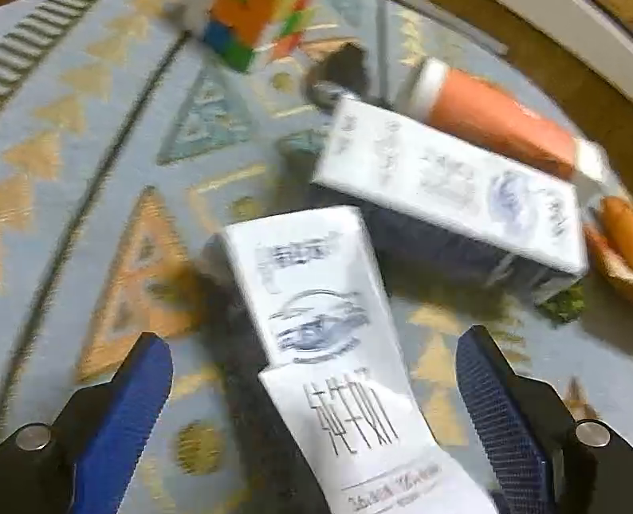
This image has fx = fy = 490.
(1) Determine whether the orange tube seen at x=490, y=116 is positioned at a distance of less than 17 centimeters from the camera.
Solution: no
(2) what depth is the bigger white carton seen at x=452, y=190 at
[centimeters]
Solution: Maybe 20.5 centimeters.
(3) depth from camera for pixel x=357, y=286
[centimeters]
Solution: 17.2 centimeters or so.
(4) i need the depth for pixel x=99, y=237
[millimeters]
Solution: 174 millimeters from the camera.
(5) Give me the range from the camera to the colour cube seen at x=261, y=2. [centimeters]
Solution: Approximately 22.6 centimeters.
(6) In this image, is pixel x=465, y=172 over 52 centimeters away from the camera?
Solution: no
